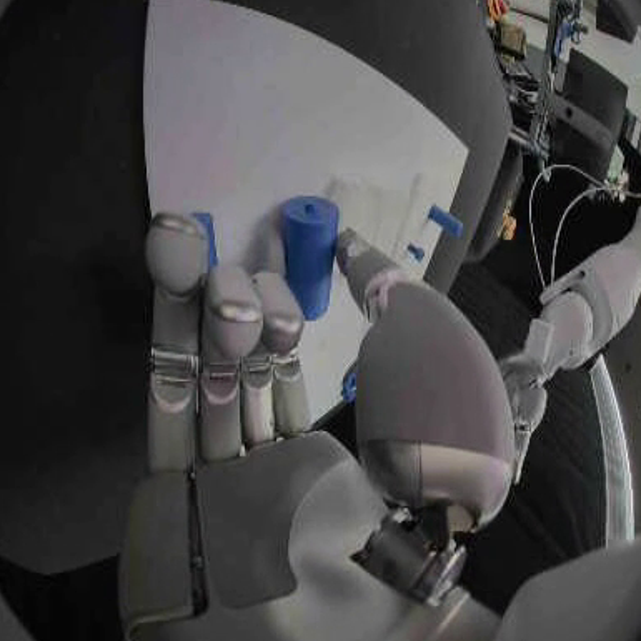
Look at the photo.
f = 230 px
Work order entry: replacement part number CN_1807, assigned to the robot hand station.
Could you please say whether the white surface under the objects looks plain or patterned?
The white surface looks plain, with no printed pattern on it.

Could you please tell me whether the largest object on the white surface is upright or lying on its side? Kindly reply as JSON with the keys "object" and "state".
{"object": "blue cylinder", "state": "upright"}

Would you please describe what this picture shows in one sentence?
A grey robotic hand reaches over a white surface on a dark table, with its fingers and thumb around a blue cylinder and several smaller blue pieces nearby, while another robotic arm and some equipment are visible to the right.

What is the depth value of the point at pixel (310, 248)?
12.1cm.

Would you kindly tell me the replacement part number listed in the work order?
The replacement part number listed is CN_1807.

